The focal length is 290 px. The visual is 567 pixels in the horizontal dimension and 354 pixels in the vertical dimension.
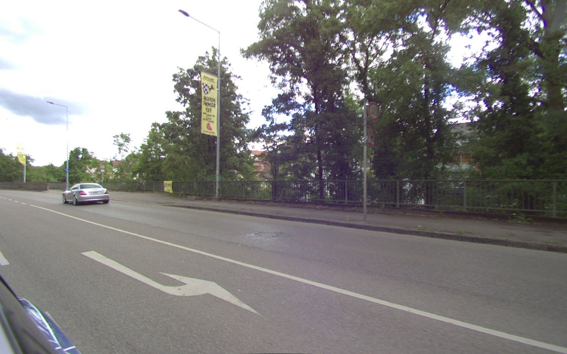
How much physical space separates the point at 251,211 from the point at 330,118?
17.2 ft

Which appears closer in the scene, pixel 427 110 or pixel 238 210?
pixel 427 110

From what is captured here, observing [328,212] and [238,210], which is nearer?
[328,212]

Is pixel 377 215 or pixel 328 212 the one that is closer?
pixel 377 215

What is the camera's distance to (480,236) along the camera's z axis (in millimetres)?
6581

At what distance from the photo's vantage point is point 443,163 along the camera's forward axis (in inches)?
445

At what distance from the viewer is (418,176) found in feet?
37.0

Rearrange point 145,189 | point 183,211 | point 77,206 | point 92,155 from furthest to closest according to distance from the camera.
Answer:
point 92,155 > point 145,189 > point 77,206 > point 183,211

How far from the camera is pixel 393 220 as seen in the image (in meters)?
9.09

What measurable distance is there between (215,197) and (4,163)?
64985 mm

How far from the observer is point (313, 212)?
11.2 metres

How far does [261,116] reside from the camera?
14.9 meters

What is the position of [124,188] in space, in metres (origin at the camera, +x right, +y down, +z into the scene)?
(-18.27, 1.49, 34.82)

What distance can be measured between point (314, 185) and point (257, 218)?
3.74m

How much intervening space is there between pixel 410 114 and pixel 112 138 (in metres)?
43.4

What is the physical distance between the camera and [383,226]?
807 centimetres

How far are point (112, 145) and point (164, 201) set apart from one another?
29.6 meters

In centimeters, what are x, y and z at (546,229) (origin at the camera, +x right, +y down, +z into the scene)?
(657, 127, 725)

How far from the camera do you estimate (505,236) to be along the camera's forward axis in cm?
653

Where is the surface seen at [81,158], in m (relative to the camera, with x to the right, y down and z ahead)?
(-35.30, -3.06, 52.68)

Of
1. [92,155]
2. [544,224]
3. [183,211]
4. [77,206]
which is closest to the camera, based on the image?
[544,224]

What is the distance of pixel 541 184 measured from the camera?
8.92 meters

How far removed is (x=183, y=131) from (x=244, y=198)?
269 inches
